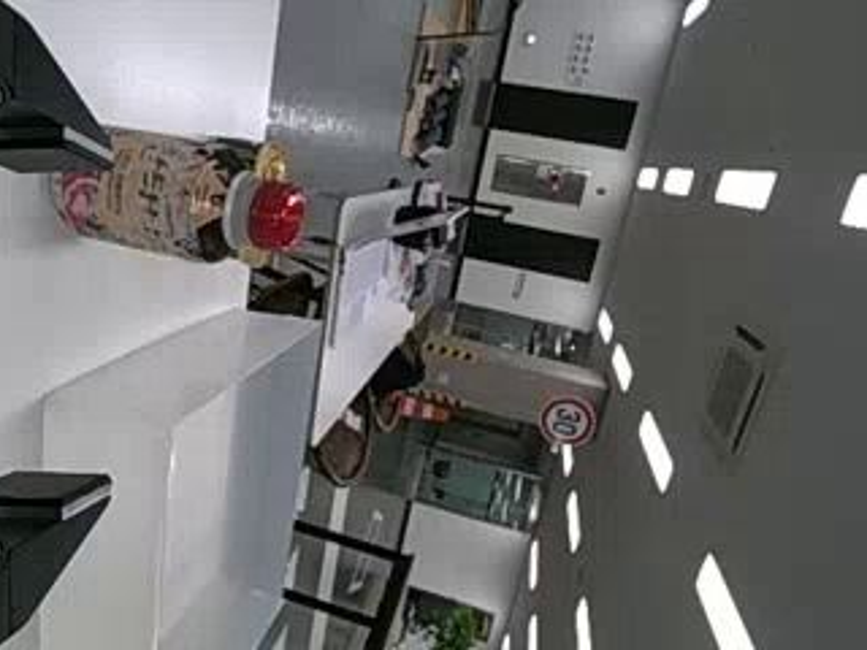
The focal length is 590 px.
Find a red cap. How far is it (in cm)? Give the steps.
Position in the image: (277, 204)
Endpoints: (277, 182), (277, 250)
Apparent size = 250 − 182 = 68 px
Actual size ≈ 3.5 cm
Distance = focal length × actual size / apparent size = 590 × 3.5 / 68 = 30.4 cm
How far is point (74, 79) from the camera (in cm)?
32.0
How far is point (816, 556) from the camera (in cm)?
281.9
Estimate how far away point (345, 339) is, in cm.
145.5
